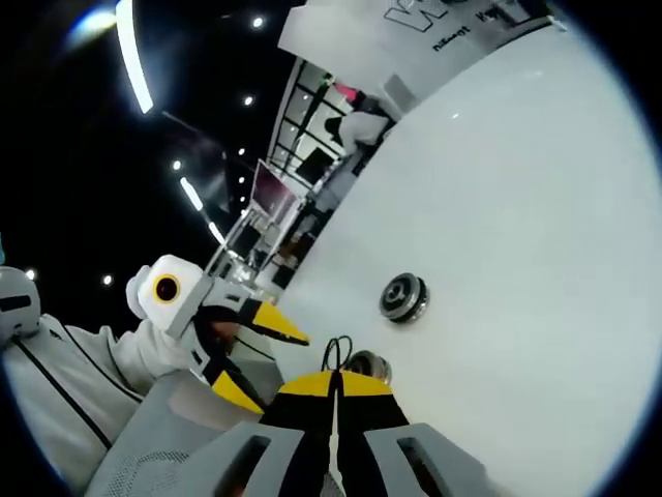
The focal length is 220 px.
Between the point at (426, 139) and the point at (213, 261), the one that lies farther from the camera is the point at (213, 261).
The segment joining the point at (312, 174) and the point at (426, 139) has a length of 257 cm.
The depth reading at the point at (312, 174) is 275 cm.
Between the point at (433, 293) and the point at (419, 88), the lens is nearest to the point at (433, 293).
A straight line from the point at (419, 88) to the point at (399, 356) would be 219 cm long.
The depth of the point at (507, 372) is 8 cm.
